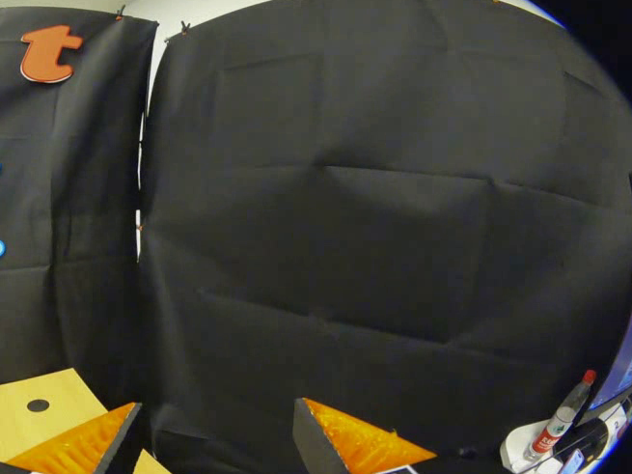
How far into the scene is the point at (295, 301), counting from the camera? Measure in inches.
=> 26.0
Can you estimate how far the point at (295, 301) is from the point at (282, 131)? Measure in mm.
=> 422
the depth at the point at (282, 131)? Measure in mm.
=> 685
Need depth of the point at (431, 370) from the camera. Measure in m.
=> 0.556
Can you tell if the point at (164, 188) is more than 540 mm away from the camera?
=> yes
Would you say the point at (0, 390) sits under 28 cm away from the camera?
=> no
